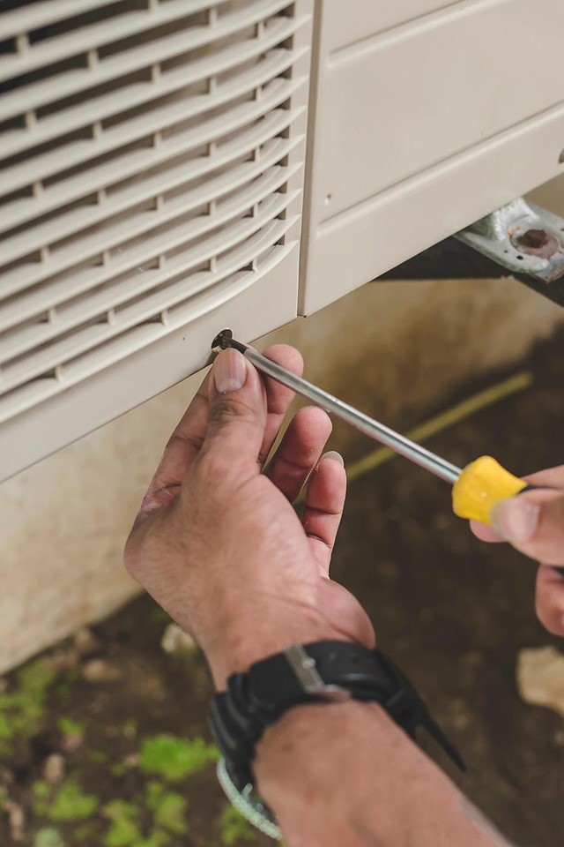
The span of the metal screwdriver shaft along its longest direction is 12.4 centimetres.
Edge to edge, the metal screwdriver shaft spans 0.7 centimetres.
